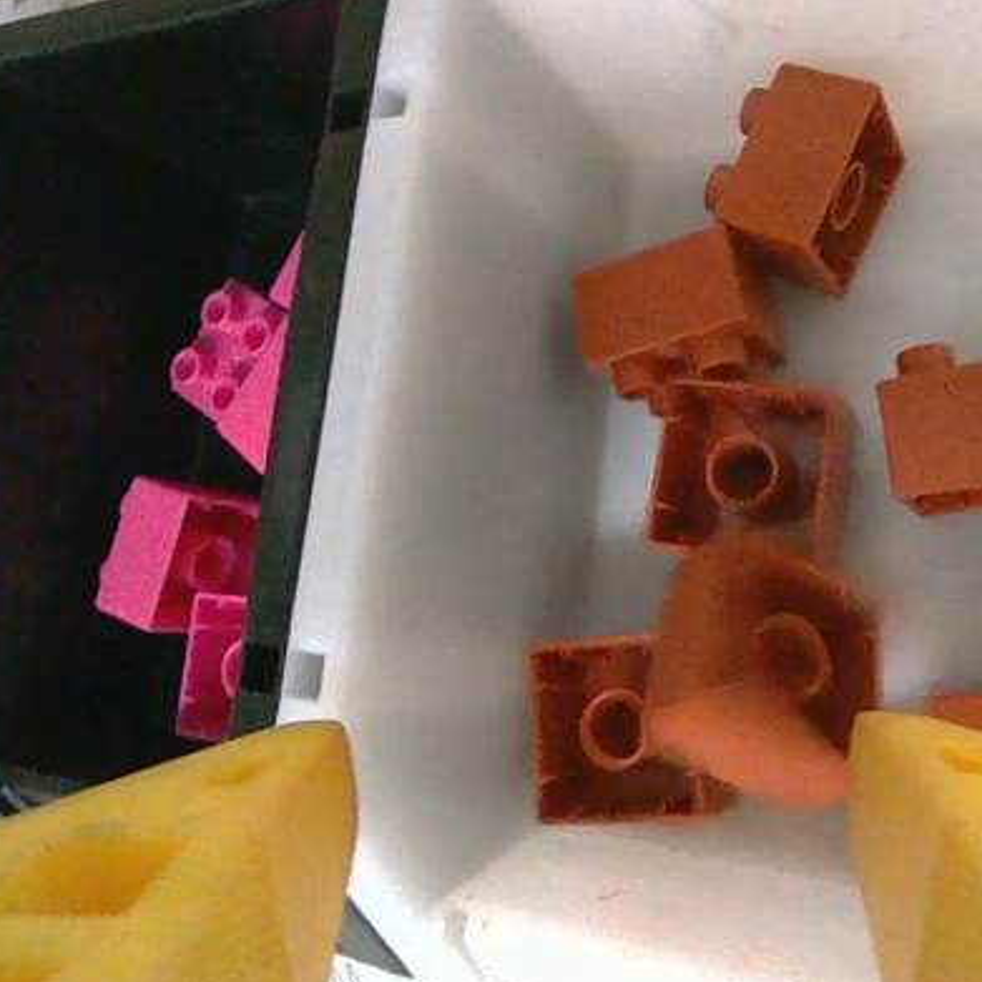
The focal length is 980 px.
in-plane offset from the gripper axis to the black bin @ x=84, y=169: Left by 12.0 centimeters / up by 2.2 centimeters.
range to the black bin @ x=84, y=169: 23.1 centimeters.
